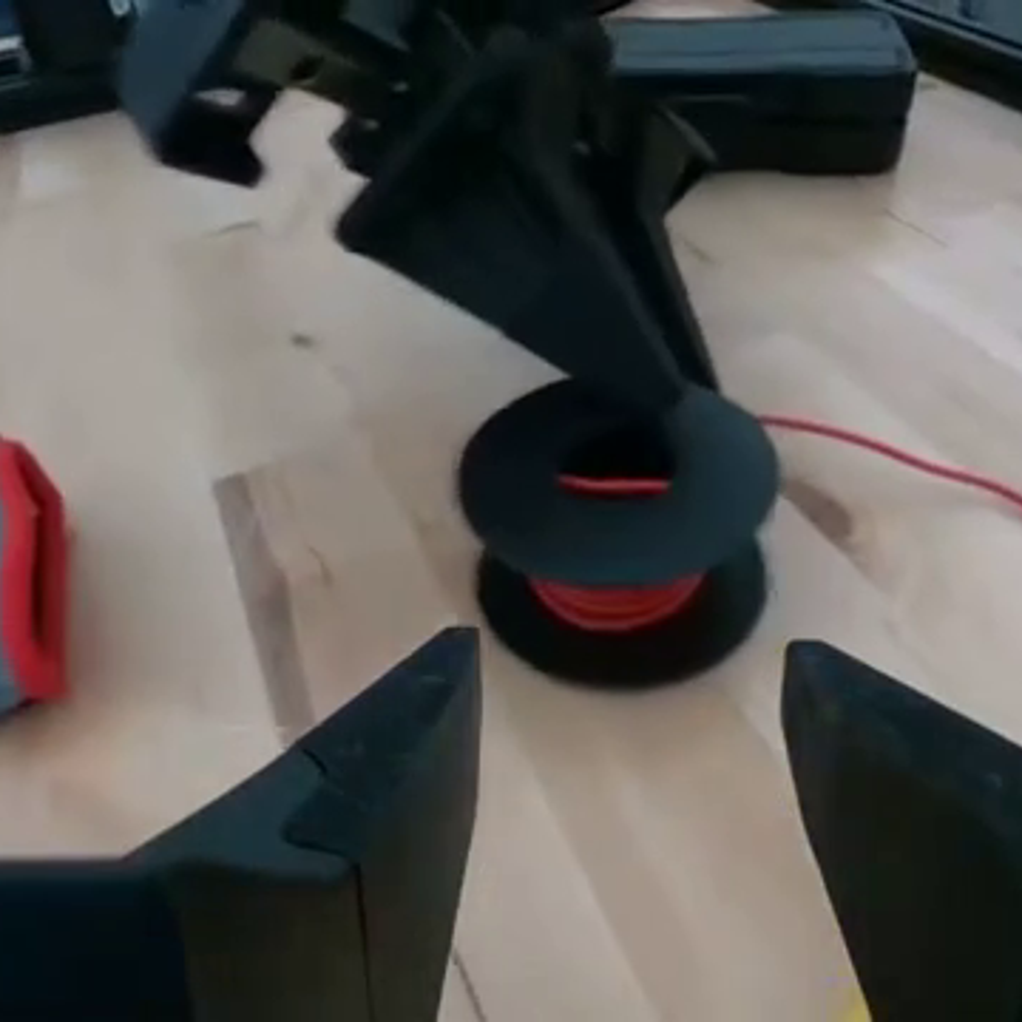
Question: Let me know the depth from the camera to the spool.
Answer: 0.179 meters

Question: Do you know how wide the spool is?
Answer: 0.055 meters

